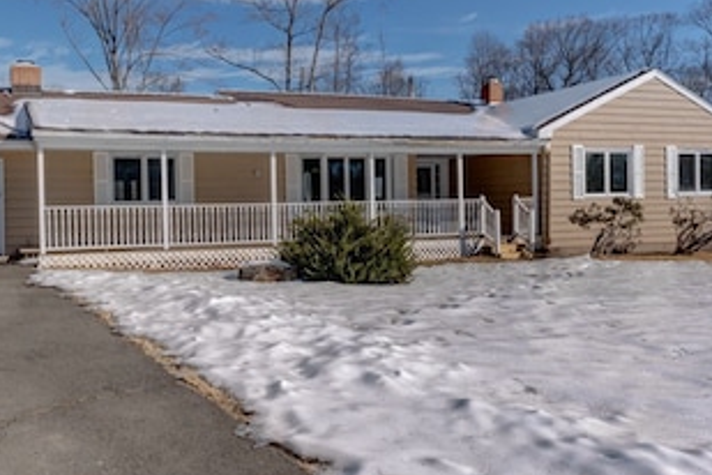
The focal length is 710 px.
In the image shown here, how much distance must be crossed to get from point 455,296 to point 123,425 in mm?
6573

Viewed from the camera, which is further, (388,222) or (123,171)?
(123,171)

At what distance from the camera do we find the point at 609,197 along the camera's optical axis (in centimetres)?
1898

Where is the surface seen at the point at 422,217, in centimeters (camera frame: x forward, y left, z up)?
(1671, -139, 45)

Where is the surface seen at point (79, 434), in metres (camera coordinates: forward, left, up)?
(4.00, 1.64, -1.17)

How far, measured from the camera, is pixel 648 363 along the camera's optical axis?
6.39m

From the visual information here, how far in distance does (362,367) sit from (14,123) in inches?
442

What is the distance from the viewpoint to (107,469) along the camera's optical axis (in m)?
3.53

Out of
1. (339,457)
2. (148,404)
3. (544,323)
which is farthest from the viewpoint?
(544,323)

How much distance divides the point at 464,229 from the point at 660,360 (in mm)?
10622

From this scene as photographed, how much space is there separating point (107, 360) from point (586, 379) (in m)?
3.77

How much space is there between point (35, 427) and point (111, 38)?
25.7 m

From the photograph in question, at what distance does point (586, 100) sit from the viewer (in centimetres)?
1858

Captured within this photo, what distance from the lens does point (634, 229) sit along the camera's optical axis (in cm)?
1904

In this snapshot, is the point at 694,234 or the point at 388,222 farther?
the point at 694,234

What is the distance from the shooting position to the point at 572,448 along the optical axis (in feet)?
13.2

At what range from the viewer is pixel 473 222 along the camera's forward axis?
1771 centimetres

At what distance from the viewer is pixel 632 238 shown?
746 inches

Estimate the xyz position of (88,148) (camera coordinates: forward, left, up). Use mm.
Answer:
(12709, 5053, 1678)

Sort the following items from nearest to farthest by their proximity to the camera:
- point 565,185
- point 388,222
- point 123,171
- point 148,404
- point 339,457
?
point 339,457 → point 148,404 → point 388,222 → point 123,171 → point 565,185

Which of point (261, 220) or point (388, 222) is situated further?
point (261, 220)

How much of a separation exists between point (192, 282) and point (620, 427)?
7531mm

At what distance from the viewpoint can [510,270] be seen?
14.2 m
